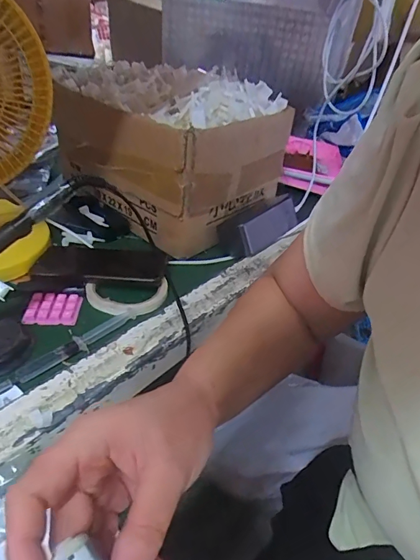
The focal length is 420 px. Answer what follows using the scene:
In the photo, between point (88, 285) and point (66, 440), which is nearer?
point (66, 440)

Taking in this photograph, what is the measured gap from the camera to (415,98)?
0.22 m

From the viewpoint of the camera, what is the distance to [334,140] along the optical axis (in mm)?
858

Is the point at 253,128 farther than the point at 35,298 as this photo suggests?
Yes

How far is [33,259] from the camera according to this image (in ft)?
1.81

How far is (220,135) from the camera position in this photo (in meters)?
0.52

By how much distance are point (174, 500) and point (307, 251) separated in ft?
0.69

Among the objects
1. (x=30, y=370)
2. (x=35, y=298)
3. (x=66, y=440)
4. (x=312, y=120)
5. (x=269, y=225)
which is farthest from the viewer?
(x=312, y=120)

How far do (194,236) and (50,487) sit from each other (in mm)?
436

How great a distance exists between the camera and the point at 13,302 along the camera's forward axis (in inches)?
19.58

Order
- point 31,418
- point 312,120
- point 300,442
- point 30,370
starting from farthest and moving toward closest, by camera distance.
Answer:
point 312,120, point 300,442, point 30,370, point 31,418

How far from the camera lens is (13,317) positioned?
0.47 metres

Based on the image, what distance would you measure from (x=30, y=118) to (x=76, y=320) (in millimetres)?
236

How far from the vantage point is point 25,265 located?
1.803 feet

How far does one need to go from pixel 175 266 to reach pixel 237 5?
0.72 metres

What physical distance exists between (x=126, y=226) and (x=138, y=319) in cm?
21.8

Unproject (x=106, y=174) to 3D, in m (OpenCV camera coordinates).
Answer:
(-0.149, -0.153, 0.606)

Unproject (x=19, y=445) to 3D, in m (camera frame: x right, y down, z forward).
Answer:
(-0.157, 0.136, 0.345)

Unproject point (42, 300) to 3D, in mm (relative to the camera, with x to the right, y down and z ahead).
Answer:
(-196, 24, 491)

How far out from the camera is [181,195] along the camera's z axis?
21.04 inches

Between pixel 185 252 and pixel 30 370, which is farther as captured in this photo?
pixel 185 252

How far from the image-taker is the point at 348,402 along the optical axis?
2.359 ft

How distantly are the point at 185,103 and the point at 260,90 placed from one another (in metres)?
0.14
